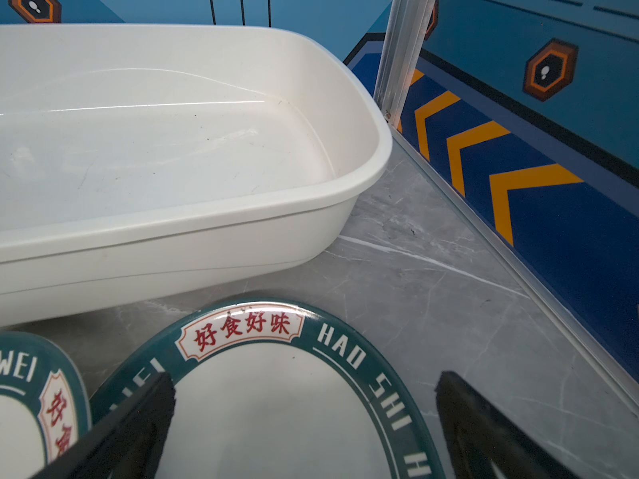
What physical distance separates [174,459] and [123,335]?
8.0 cm

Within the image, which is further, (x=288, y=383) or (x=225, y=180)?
(x=225, y=180)

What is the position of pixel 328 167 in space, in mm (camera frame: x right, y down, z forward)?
(8, -73, 288)

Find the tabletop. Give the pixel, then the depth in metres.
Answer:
(427, 290), 0.217 metres

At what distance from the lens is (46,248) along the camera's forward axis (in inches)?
4.04

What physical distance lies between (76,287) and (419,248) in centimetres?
24.2

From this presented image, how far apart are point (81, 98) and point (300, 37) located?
281mm

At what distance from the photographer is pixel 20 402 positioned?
124 millimetres

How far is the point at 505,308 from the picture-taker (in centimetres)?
21.4

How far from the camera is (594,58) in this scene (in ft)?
0.75

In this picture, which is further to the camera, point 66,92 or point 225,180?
point 66,92

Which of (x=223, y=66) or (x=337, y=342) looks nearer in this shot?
(x=337, y=342)

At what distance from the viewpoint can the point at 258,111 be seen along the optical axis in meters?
0.36

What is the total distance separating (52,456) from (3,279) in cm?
7.5

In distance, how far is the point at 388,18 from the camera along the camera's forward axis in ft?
1.29

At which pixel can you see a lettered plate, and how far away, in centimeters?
[282, 418], 15.4 centimeters

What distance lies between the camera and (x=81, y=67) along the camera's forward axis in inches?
11.91

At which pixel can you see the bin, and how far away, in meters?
[162, 224], 0.113 meters

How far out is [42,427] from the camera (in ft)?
0.38

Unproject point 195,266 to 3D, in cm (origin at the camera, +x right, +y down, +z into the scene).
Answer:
(-7.2, 1.5, 15.3)
